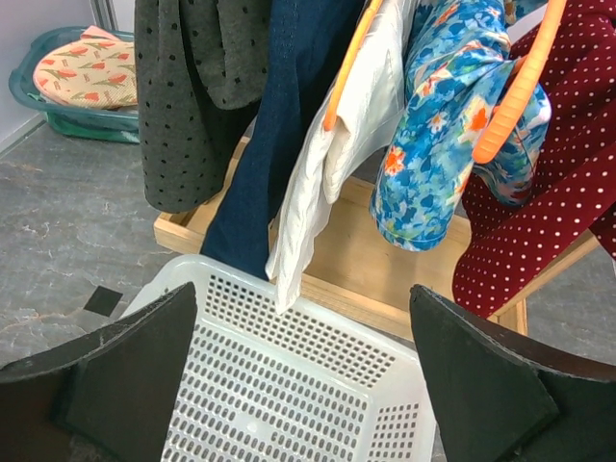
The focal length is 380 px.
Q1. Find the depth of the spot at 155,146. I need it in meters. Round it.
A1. 0.34

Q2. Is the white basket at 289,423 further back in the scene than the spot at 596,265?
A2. No

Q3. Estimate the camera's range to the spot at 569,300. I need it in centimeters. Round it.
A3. 67

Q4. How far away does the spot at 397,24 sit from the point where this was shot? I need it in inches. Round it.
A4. 14

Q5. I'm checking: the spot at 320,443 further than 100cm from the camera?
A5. No

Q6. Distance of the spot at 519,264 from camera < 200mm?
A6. No

